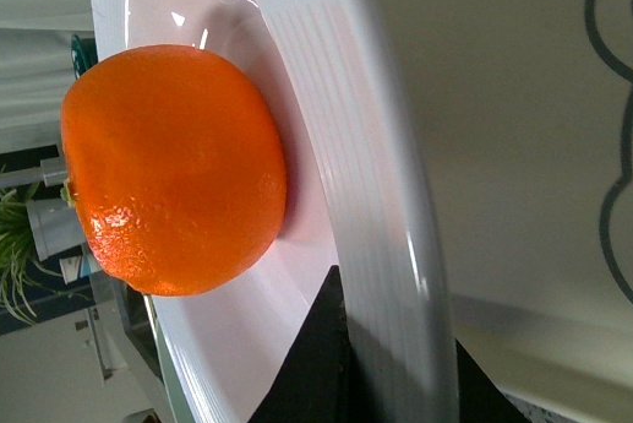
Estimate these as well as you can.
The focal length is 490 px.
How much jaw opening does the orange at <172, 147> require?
Roughly 5.6 cm.
